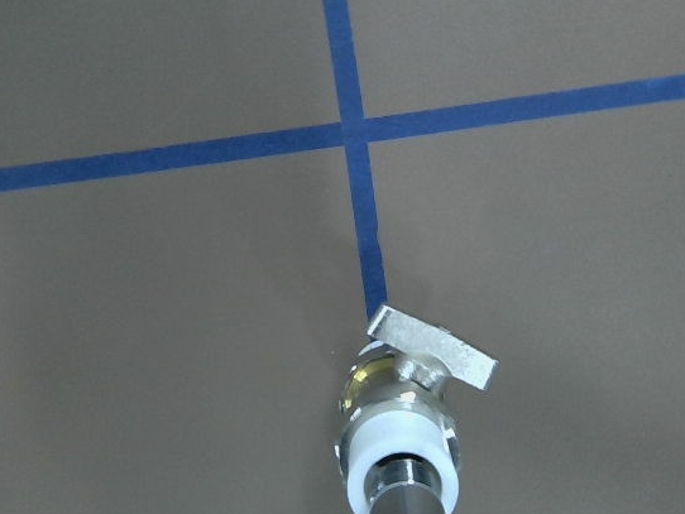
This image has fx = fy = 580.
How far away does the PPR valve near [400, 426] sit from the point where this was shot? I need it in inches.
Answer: It's roughly 7in from the lens.
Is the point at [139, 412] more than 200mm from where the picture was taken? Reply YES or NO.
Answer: YES
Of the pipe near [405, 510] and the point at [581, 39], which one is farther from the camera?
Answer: The point at [581, 39] is farther.
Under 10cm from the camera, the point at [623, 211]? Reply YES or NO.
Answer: NO
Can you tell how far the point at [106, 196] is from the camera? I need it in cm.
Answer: Roughly 26cm from the viewpoint.
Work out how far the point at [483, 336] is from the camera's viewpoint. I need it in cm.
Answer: 26cm.
